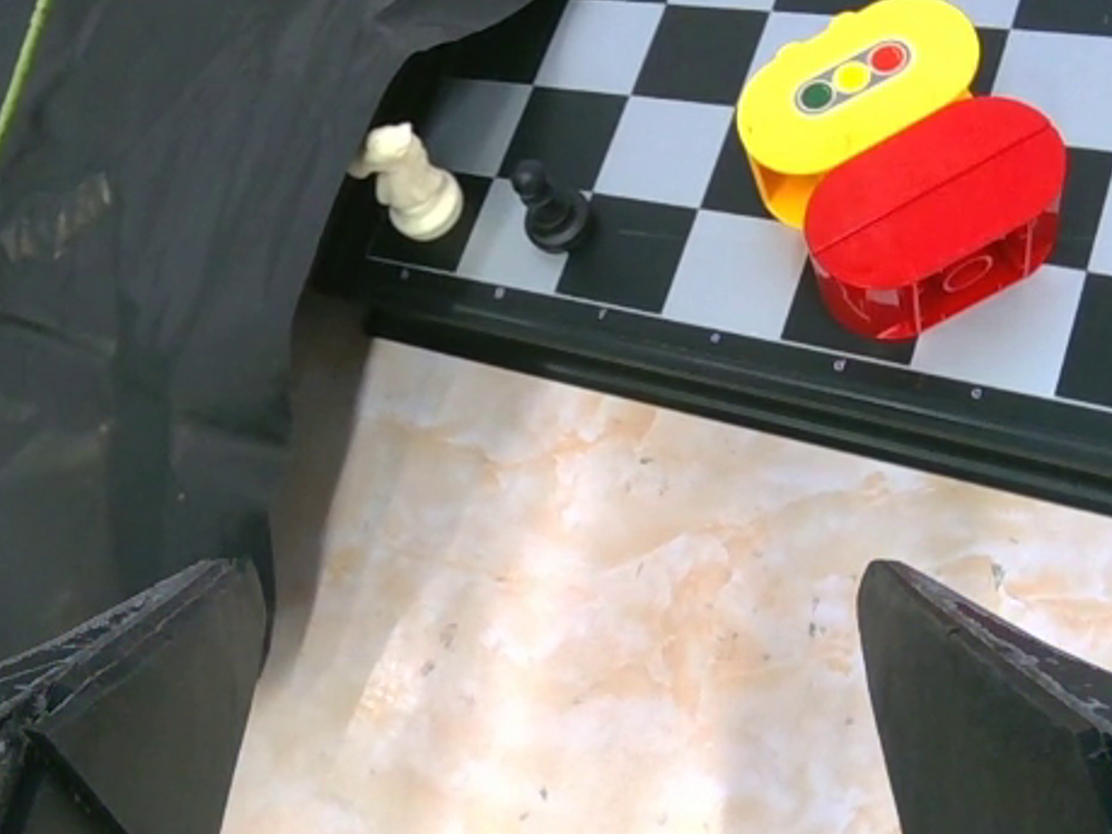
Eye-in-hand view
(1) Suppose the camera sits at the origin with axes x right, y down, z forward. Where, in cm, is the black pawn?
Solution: [-0.6, -6.8, 31.4]
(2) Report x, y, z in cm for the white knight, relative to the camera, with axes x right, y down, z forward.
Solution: [-5.0, -7.7, 32.4]
